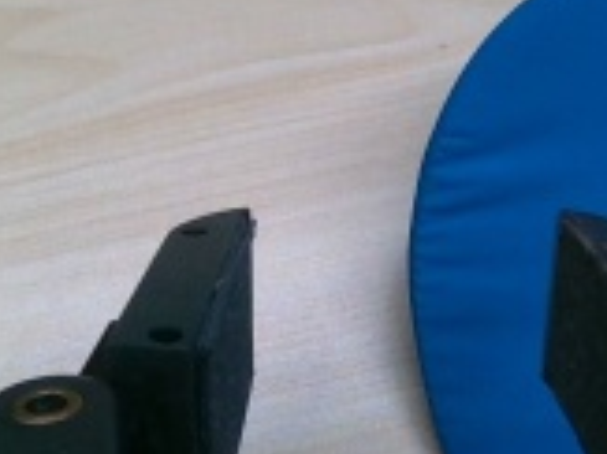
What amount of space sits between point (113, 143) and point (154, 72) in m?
0.023

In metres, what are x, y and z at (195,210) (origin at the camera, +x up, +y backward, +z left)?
(0.003, -0.170, 0.022)

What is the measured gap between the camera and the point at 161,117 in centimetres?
18.4

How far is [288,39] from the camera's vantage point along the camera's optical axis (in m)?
0.199

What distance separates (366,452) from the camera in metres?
0.142

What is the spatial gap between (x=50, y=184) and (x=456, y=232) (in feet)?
0.279

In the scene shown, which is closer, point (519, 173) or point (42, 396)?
point (42, 396)

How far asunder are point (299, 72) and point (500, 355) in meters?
0.086

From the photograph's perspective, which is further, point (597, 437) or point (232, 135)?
point (232, 135)

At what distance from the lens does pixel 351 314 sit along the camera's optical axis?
15.8 cm

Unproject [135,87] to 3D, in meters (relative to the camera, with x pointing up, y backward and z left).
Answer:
(0.032, -0.188, 0.038)

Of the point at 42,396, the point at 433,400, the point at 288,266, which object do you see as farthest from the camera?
the point at 288,266

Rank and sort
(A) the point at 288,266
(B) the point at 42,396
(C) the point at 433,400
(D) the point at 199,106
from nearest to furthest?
(B) the point at 42,396
(C) the point at 433,400
(A) the point at 288,266
(D) the point at 199,106

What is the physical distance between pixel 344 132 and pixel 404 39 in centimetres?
3.4

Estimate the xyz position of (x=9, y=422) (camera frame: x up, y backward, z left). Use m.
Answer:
(-0.017, -0.071, 0.026)

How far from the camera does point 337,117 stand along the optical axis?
0.186 m

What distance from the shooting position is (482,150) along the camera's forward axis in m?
0.149

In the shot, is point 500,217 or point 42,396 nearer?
point 42,396

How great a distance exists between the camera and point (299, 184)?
0.572 feet

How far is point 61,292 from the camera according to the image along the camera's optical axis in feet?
0.520

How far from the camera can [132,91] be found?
188mm

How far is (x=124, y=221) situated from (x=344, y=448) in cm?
6.5
